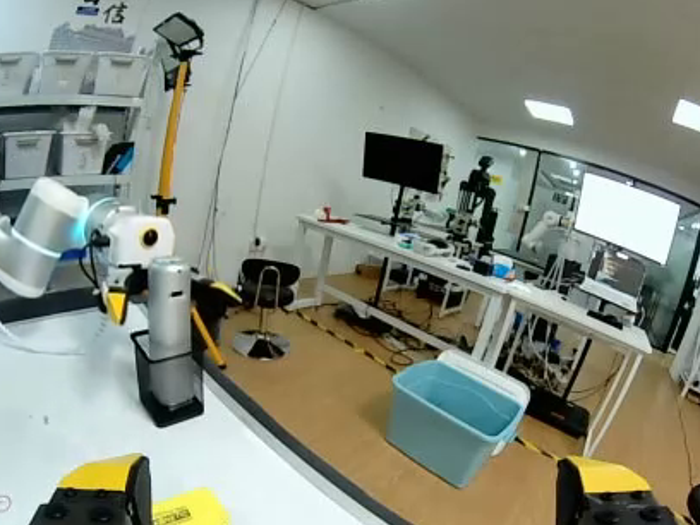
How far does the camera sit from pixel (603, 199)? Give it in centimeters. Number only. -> 164.1
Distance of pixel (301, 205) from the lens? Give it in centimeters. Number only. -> 332.2
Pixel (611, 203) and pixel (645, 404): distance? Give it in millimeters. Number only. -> 1951
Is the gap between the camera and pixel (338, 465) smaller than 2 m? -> yep
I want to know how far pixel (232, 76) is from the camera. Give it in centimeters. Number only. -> 243.4
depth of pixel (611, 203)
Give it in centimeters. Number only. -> 160.7
